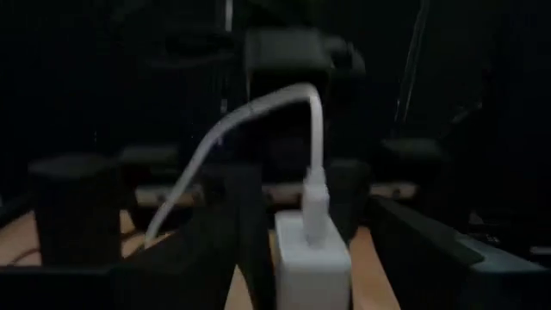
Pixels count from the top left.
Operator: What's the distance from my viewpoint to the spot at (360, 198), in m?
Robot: 0.172 m
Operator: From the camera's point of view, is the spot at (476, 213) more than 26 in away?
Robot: no
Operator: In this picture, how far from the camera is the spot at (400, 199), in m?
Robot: 0.186 m
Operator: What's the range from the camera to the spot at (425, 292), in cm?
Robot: 7.0 cm
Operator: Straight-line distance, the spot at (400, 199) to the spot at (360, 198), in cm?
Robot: 3.4 cm
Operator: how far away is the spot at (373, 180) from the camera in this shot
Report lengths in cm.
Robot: 18.4 cm
